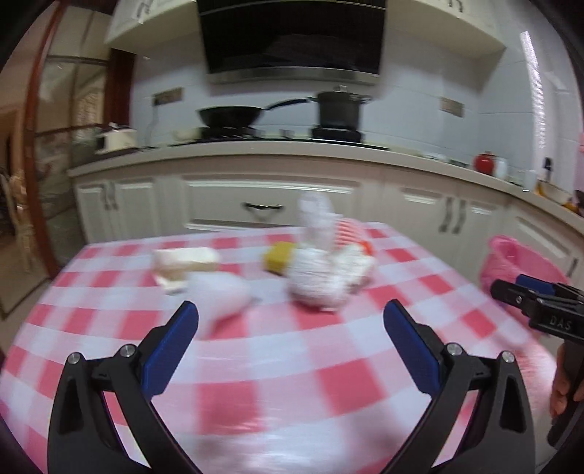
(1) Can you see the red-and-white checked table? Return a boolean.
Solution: True
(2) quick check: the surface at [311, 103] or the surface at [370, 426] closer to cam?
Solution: The surface at [370, 426]
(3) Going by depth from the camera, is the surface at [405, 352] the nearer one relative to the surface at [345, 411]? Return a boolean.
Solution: True
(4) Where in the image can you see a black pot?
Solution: [338, 109]
